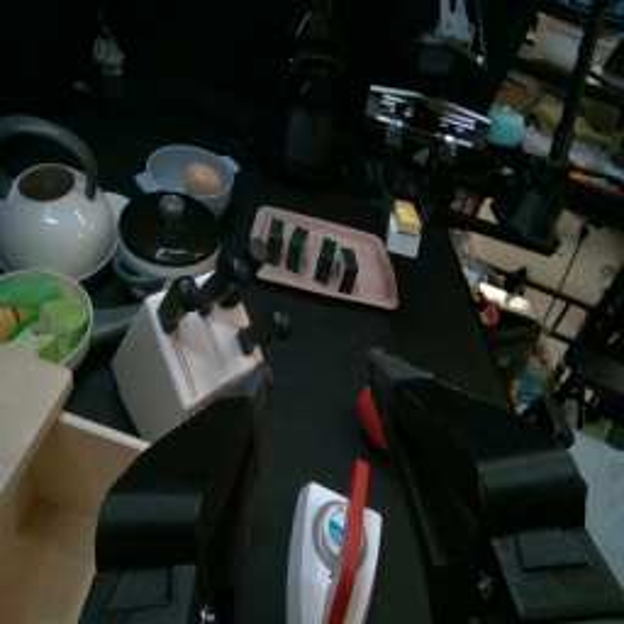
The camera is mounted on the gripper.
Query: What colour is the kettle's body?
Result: The kettle's body is white.
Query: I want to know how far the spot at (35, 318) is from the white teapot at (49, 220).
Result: The distance is about 91 millimeters.
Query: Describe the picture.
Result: A black gripper reaches over a dark tabletop with a kettle, a lidded pot, bowls, a knife block, and a tray holding four dark green blocks.
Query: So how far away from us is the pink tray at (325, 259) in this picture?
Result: Approximately 545 millimeters.
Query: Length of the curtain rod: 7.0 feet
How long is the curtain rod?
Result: 7.0 feet
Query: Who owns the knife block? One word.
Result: Unknown; the photo can't show that.
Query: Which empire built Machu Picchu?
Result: The Inca Empire built Machu Picchu.
